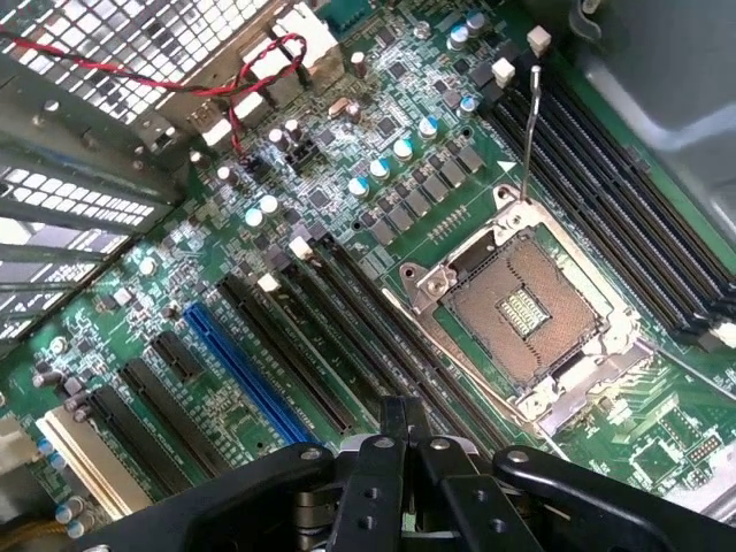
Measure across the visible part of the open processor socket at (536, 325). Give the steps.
Actual size ≈ 8.8 cm
Edges: (464, 241), (593, 393)
Size in pixels = √((593 - 464)² + (393 - 241)²) = 199 px
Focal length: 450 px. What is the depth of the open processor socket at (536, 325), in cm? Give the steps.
Depth = focal length × actual size / size in pixels = 450 × 8.8 / 199 = 19.9 cm
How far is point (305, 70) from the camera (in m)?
0.189
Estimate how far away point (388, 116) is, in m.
0.211
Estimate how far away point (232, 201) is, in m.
0.215
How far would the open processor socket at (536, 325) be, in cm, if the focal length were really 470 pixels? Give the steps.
Depth = focal length × actual size / size in pixels = 470 × 8.8 / 199 = 20.8 cm
